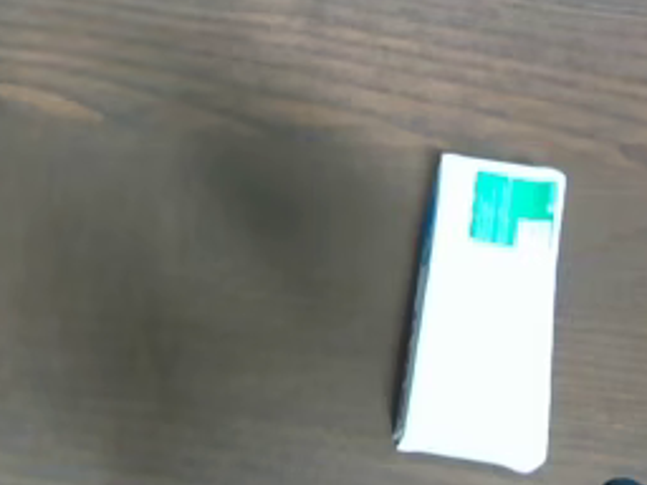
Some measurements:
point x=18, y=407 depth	308 mm.
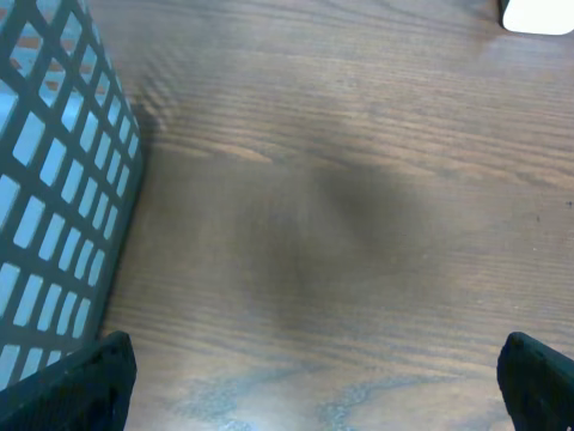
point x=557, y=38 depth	428 mm.
